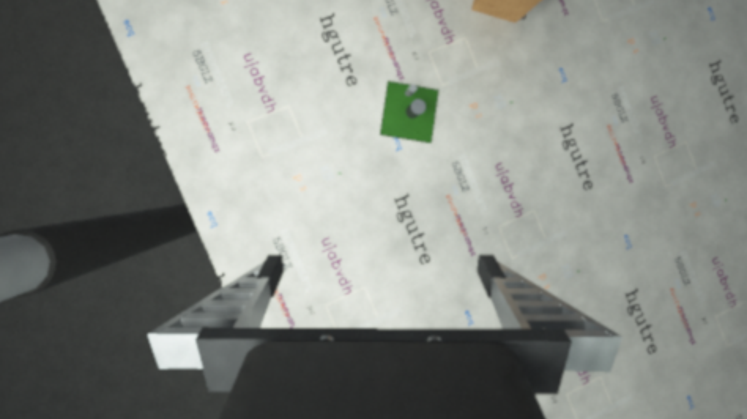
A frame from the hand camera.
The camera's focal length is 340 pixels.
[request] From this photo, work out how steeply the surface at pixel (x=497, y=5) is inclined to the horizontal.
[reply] About 90 deg
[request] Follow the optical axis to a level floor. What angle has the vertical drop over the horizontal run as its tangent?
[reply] About 82 deg
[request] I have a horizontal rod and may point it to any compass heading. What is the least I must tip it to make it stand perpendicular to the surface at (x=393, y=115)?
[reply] About 89 deg
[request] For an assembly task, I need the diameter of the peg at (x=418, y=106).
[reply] About 2.1 cm
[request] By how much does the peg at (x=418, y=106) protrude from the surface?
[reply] About 3.6 cm
